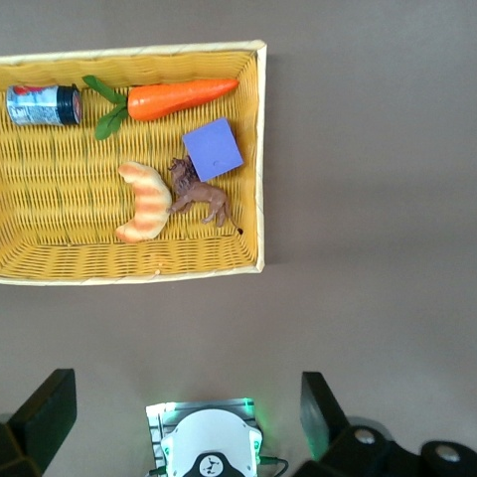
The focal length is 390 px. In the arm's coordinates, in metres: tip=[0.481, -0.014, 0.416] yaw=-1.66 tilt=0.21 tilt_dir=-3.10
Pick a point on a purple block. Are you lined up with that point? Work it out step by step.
Purple block: at (212, 146)
Going straight down, the gripper lands at: (199, 195)
Offset right in the image: about 0.018 m
Offset up in the image: about 0.067 m
Image right, in the arm's axes = (cos(yaw), sin(yaw)) = (cos(-1.66), sin(-1.66)) = (-0.089, -0.996)
Image up, in the arm's axes = (-sin(yaw), cos(yaw)) = (0.996, -0.089)
Move = offset right * image right + offset up * image up = 0.018 * (-0.089, -0.996) + 0.067 * (0.996, -0.089) = (0.065, -0.024) m
New position = tip + move = (0.481, -0.014) + (0.065, -0.024) = (0.546, -0.038) m
Length of the move = sqrt(0.065^2 + (-0.024)^2) = 0.069 m
Lined up (within 0.02 m)? 0.069 >= 0.02, so no
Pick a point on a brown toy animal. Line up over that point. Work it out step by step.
Brown toy animal: at (192, 191)
Going straight down, the gripper lands at: (199, 195)
Offset right in the image: about -0.009 m
Offset up in the image: about 0.006 m
Image right, in the arm's axes = (cos(yaw), sin(yaw)) = (cos(-1.66), sin(-1.66)) = (-0.089, -0.996)
Image up, in the arm's axes = (-sin(yaw), cos(yaw)) = (0.996, -0.089)
Move = offset right * image right + offset up * image up = -0.009 * (-0.089, -0.996) + 0.006 * (0.996, -0.089) = (0.007, 0.008) m
New position = tip + move = (0.481, -0.014) + (0.007, 0.008) = (0.488, -0.006) m
Length of the move = sqrt(0.007^2 + 0.008^2) = 0.011 m
Already lined up (within 0.02 m)? 0.011 < 0.02, so yes
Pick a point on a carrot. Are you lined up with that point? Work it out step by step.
Carrot: at (148, 103)
Going straight down, the gripper lands at: (199, 195)
Offset right in the image: about -0.060 m
Offset up in the image: about 0.118 m
Image right, in the arm's axes = (cos(yaw), sin(yaw)) = (cos(-1.66), sin(-1.66)) = (-0.089, -0.996)
Image up, in the arm's axes = (-sin(yaw), cos(yaw)) = (0.996, -0.089)
Move = offset right * image right + offset up * image up = -0.060 * (-0.089, -0.996) + 0.118 * (0.996, -0.089) = (0.123, 0.049) m
New position = tip + move = (0.481, -0.014) + (0.123, 0.049) = (0.604, 0.035) m
Length of the move = sqrt(0.123^2 + 0.049^2) = 0.132 m
Lined up (within 0.02 m)? 0.132 >= 0.02, so no
